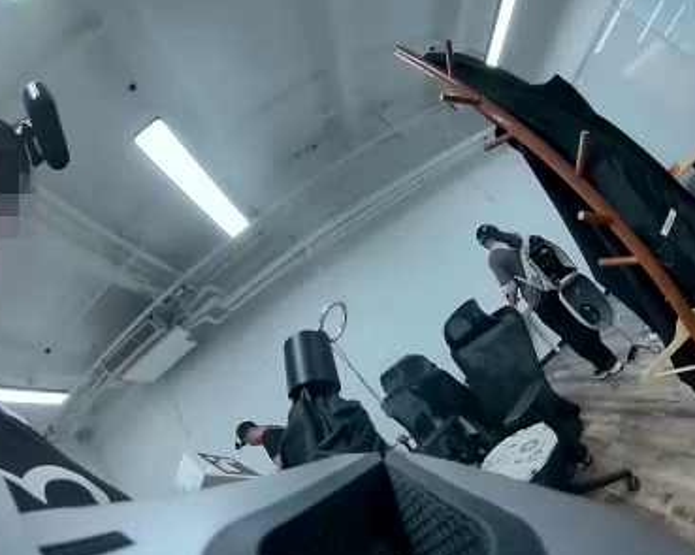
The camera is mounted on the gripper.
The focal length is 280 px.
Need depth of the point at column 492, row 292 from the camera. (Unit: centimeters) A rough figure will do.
334
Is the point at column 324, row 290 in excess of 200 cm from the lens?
Yep
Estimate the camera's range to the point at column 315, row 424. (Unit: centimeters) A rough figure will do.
18
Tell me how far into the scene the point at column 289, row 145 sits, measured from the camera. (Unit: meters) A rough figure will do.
3.35
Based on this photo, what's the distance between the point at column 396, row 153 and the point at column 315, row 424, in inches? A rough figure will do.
159
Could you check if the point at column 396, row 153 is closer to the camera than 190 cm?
Nope
